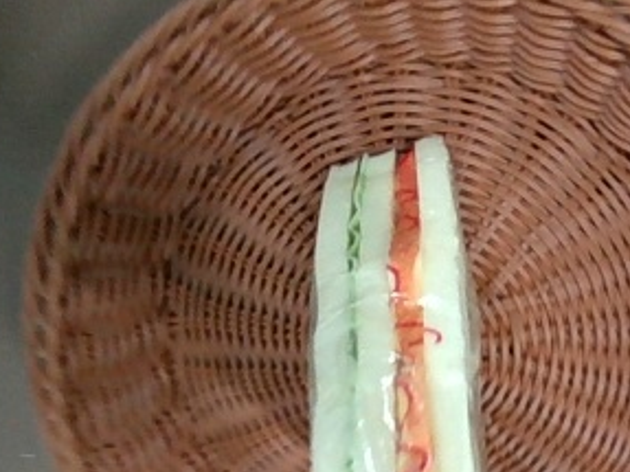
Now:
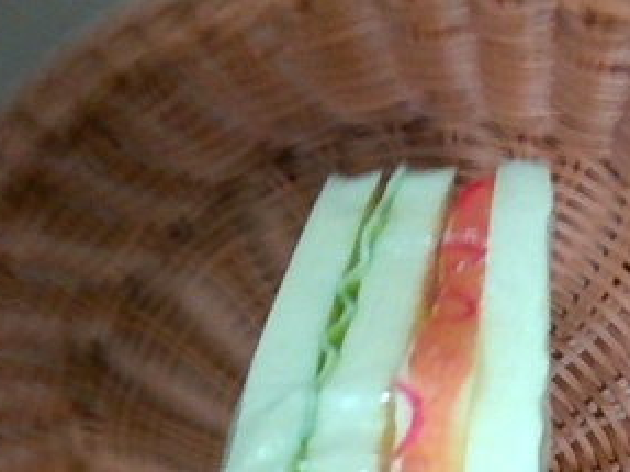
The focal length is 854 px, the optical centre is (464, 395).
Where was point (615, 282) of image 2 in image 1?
[528, 158]
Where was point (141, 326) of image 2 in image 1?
[197, 242]
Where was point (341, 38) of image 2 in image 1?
[317, 19]
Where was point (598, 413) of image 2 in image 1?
[529, 250]
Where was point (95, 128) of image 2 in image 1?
[156, 102]
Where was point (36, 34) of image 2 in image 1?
[78, 38]
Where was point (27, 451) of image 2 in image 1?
[131, 344]
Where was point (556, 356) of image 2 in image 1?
[495, 218]
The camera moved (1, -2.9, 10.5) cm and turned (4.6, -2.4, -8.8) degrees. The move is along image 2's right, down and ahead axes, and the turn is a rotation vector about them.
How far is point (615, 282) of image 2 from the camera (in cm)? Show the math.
Same point in image 1: (528, 158)
Lens distortion: small
Without the rotation = (528, 158) rotated by (-4.6, 2.4, 8.8) degrees = (592, 244)
Shift in y = 244 - 282 = -38 px
Pixels from centre = 244 - 395 = -151 px
Depth = (focal length * move down - pixels from centre * move ahead) / shift = (854 * (-2.9) - (-151) * 10.5) / (-38) = (-2476.6 - (-1585.5)) / (-38) = -891.1 / (-38) = 23.4 cm
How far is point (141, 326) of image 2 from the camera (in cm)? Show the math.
Same point in image 1: (197, 242)
Lens distortion: small
Without the rotation = (197, 242) rotated by (-4.6, 2.4, 8.8) degrees = (259, 278)
Shift in x = 259 - 141 = 118 px
Pixels from centre = 259 - 464 = -205 px
Depth = (focal length * move right - pixels from centre * move ahead) / shift = (854 * 1 - (-205) * 10.5) / 118 = (854 - (-2152.5)) / 118 = 3006.5 / 118 = 25.5 cm
